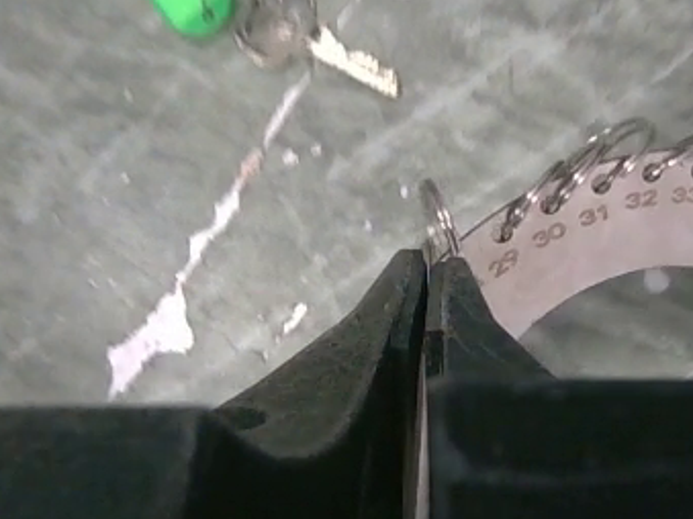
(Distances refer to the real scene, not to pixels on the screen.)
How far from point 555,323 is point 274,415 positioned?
0.16 m

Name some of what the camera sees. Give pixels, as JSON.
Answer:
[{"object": "keyring", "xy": [589, 244]}]

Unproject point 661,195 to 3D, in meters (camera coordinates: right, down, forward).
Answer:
(0.077, -0.015, 0.188)

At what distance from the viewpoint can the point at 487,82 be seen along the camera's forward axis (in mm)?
224

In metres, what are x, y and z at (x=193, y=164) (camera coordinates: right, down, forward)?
(-0.045, -0.029, 0.249)

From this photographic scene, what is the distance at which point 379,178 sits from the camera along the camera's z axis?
0.771 feet

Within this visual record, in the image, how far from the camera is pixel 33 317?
268 millimetres

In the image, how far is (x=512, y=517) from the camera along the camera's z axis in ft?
0.10

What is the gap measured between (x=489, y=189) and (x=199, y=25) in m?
0.10

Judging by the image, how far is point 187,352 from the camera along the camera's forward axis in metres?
0.26

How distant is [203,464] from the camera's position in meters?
0.04

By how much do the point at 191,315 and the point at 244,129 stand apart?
2.30 inches

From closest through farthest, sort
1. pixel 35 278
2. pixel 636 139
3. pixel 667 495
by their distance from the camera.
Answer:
pixel 667 495
pixel 636 139
pixel 35 278

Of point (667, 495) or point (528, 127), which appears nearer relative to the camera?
point (667, 495)

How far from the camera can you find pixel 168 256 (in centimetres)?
25.4

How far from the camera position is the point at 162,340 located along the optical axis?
25.8 centimetres

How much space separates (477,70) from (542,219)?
2.07 inches
